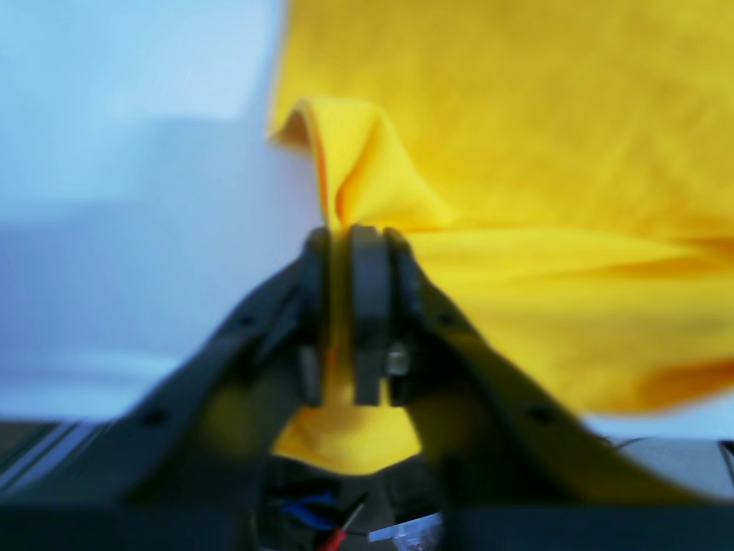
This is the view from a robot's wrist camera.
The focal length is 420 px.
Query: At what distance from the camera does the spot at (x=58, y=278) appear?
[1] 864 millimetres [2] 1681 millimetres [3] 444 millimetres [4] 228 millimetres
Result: [4] 228 millimetres
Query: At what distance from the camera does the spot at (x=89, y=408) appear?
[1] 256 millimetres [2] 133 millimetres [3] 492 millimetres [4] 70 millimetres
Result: [1] 256 millimetres
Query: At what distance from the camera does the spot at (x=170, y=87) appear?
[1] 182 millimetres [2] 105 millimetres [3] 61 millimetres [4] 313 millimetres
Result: [1] 182 millimetres
